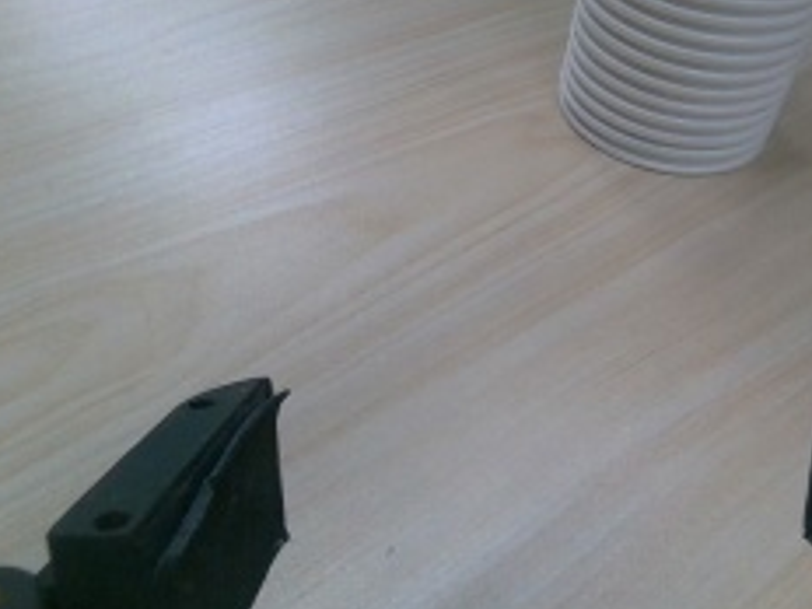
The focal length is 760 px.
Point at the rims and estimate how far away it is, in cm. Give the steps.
Position in the image: (684, 61)
Edges: (565, 64), (796, 64)
Apparent span = 796 - 565 = 231 px
Physical span ≈ 6.8 cm
Distance from the camera = focal length · physical span / apparent span = 760 · 6.8 / 231 = 22.4 cm
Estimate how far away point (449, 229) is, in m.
0.216
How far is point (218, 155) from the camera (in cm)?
22.7
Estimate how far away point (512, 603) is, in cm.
15.2
